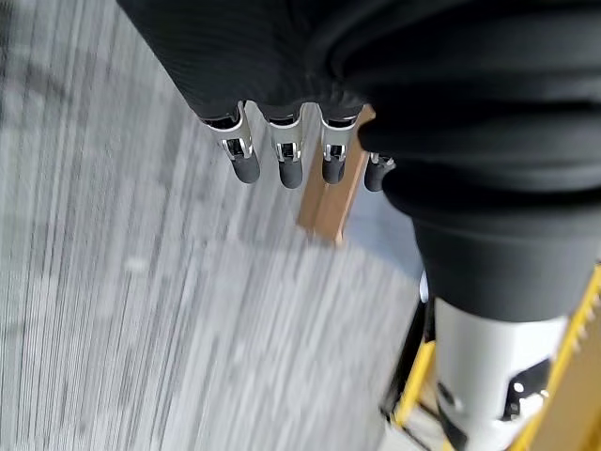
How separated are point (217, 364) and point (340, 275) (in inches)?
20.44

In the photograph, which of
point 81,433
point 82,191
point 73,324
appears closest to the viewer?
point 82,191

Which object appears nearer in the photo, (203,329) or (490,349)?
(490,349)

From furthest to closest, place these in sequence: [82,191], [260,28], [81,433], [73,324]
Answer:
[81,433], [73,324], [82,191], [260,28]

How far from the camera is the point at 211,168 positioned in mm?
624

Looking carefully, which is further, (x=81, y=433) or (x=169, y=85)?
(x=81, y=433)

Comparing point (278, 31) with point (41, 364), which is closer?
point (278, 31)

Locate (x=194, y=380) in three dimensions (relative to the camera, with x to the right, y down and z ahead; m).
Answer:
(-0.296, 0.363, 0.778)

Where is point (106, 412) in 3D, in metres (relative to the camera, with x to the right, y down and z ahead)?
(-0.431, 0.367, 0.633)

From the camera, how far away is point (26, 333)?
1.591 feet

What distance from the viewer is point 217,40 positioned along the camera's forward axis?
70mm

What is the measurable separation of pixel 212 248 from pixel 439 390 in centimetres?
65.8

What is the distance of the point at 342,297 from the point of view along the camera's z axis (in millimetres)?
1167

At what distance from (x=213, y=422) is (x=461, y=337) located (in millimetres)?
1009

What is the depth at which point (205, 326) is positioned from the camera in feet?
2.446

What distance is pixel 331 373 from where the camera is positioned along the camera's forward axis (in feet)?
4.289

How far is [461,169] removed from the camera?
2.17 inches

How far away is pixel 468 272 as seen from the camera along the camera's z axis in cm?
6.2

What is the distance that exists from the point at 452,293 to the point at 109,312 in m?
0.662

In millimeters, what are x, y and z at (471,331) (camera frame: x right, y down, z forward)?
(39, 21, 70)

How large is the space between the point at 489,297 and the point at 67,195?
589mm

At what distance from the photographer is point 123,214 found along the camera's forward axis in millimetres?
533

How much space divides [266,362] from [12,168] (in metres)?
0.797
